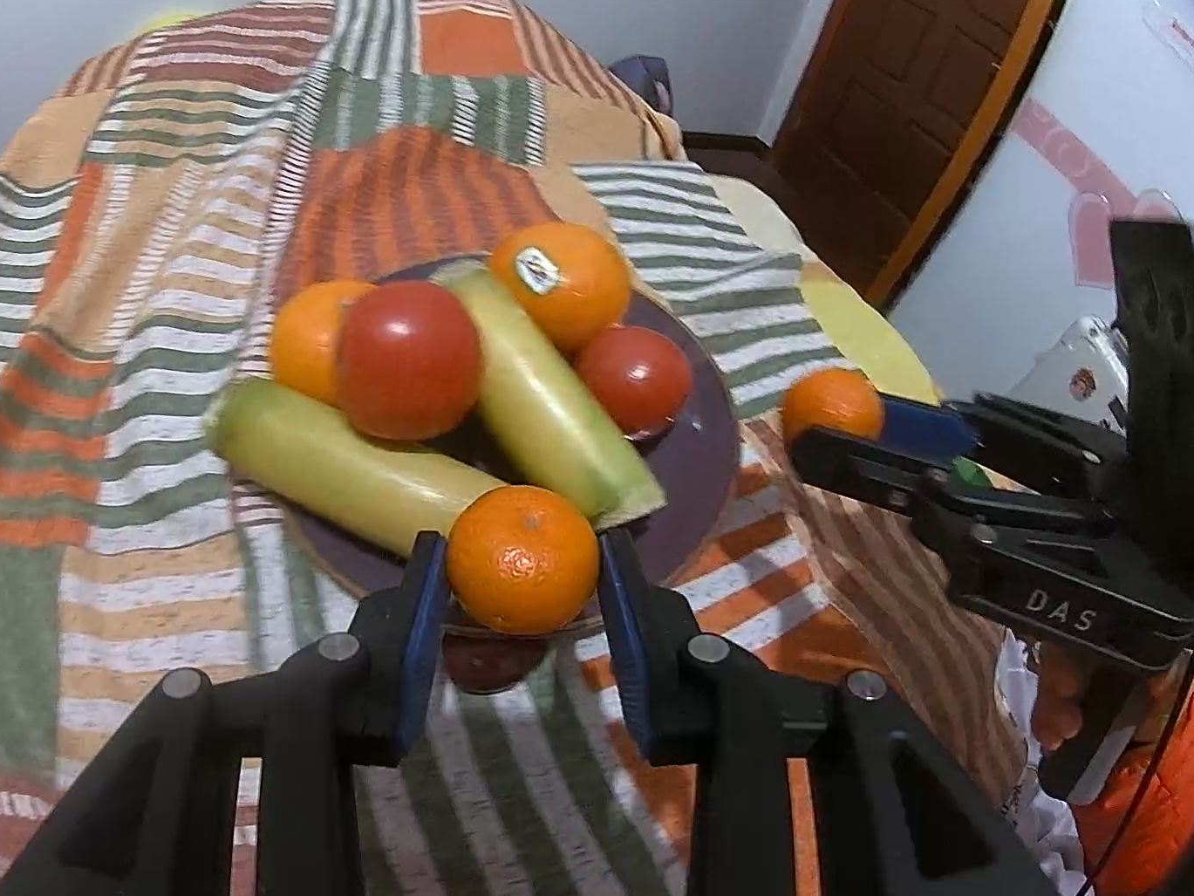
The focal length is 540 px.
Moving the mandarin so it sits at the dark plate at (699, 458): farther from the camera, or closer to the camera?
farther
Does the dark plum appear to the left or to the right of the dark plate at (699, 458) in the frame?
left
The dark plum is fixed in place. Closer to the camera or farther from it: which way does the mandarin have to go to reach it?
farther
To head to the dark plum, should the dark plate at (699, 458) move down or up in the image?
down
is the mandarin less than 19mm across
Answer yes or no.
no
